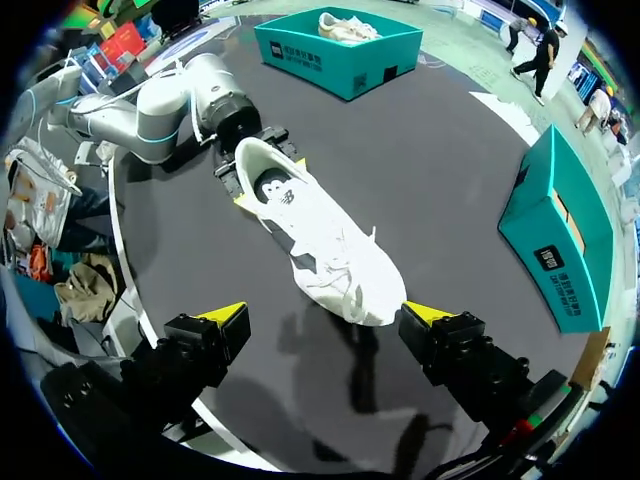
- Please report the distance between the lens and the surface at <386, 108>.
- 15.4 inches
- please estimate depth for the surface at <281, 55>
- 16.2 inches
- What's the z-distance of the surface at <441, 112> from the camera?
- 15.1 inches
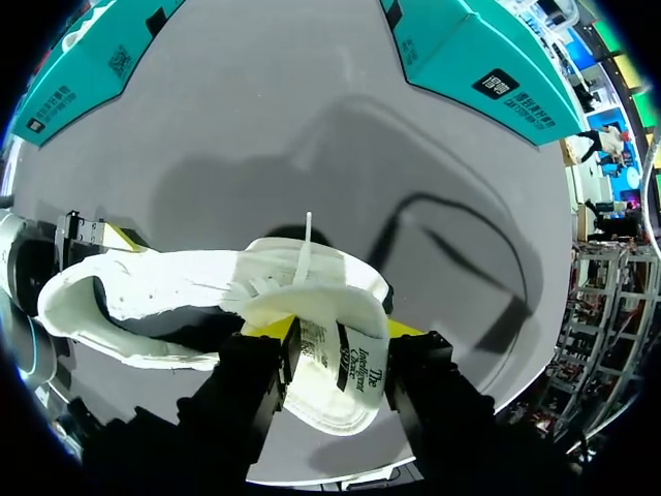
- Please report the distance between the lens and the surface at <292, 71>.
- 7.5 inches
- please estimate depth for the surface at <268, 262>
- 6.3 inches
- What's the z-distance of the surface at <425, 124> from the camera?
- 8.8 inches
